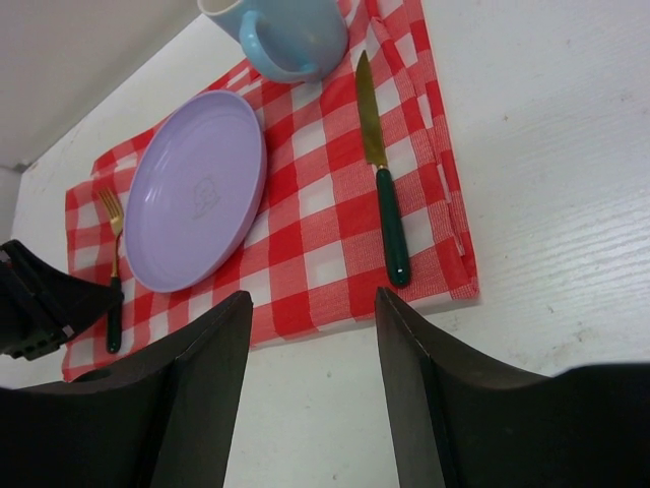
**If I wanted my jaws lined up with the cloth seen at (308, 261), how far would I slide sideways? (in mm) Leave out the unit. Use signs: + is right.**
-8

**The gold fork, left of the hand or right of it?**
left

**Camera view: the mug left or right of the gripper?**
left

**For alignment with the knife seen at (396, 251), is a left correction of the hand required?**
no

